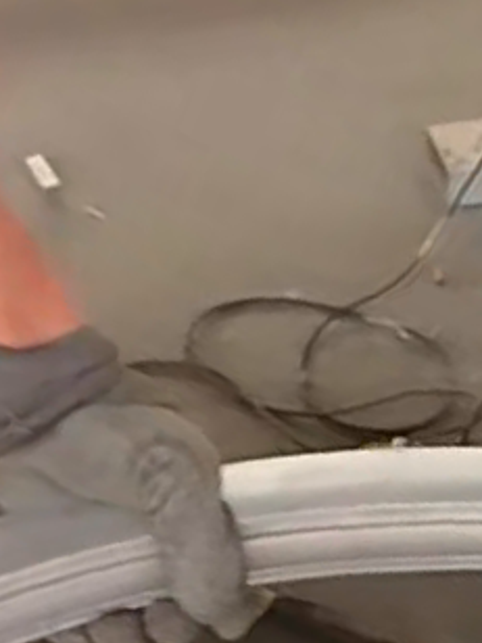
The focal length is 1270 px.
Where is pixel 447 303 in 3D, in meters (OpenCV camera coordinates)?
(0.282, -0.024, 1.735)

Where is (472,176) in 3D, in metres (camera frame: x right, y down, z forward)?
(0.336, -0.209, 1.849)

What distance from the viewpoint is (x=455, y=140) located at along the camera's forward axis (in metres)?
1.875

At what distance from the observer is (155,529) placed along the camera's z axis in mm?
485

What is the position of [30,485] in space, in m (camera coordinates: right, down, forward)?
(-0.084, 0.065, 0.506)

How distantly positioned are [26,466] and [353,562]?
13.6 centimetres

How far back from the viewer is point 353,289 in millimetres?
1712

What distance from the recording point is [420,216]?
175.8 cm

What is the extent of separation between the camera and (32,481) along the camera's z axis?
0.506 m

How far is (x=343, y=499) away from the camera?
51.3 cm

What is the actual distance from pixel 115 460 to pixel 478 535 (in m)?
0.149

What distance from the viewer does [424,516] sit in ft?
1.675

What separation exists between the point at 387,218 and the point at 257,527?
1.325m

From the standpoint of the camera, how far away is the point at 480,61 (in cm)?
195.4

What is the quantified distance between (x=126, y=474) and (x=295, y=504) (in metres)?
0.071

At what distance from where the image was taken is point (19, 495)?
507mm
